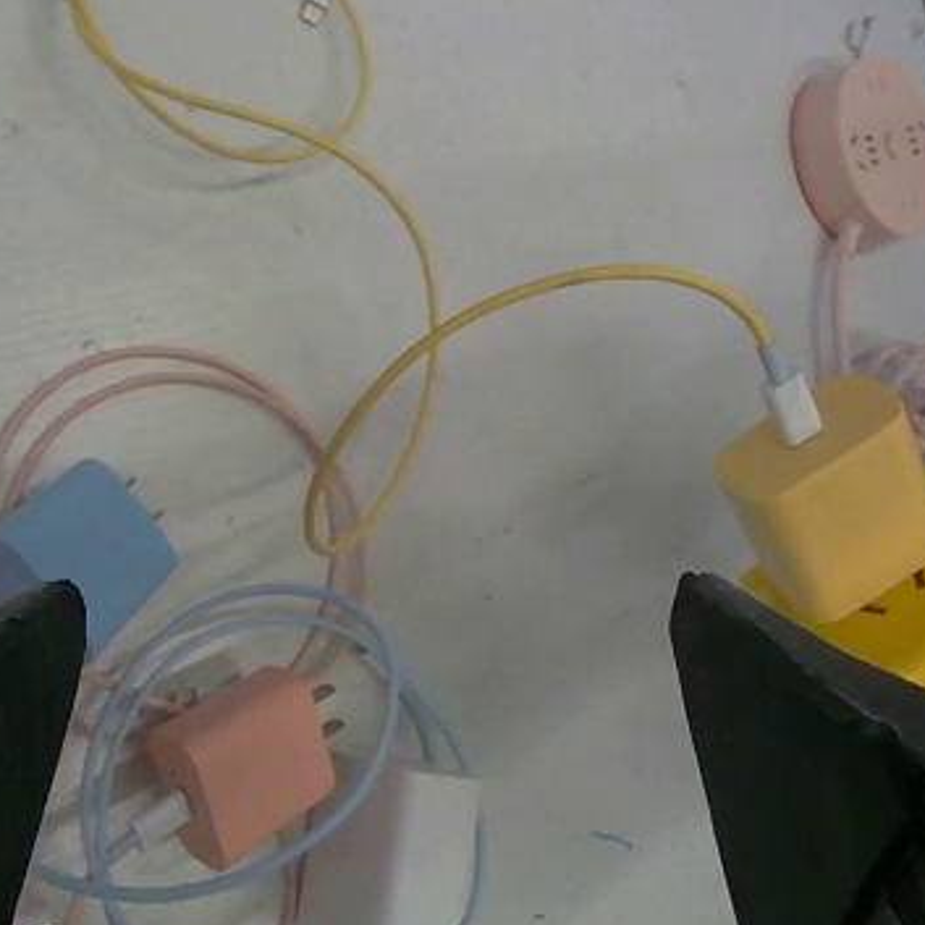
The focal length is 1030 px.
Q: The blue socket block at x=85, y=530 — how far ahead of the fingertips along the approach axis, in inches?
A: The blue socket block at x=85, y=530: 3.2 in.
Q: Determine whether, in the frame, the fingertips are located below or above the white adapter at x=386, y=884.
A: The fingertips appear above the white adapter at x=386, y=884 in the frame.
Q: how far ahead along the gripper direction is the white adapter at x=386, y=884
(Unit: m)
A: Approximately 0.014 m.
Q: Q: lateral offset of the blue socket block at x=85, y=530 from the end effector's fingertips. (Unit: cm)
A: 8.5 cm left.
